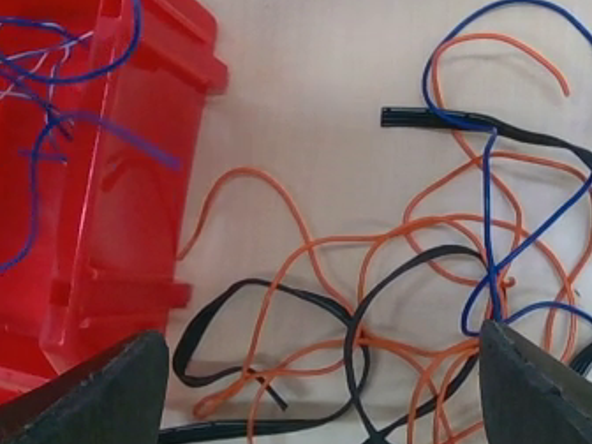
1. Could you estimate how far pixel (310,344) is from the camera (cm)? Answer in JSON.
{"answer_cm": 26.5}
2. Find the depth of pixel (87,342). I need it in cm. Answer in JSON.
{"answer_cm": 22.1}
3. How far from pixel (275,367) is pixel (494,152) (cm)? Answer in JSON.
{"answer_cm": 11.3}
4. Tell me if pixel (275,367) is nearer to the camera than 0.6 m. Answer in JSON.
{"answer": true}
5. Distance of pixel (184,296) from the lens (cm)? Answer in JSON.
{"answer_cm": 27.8}
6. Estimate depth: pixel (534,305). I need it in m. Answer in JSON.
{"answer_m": 0.238}
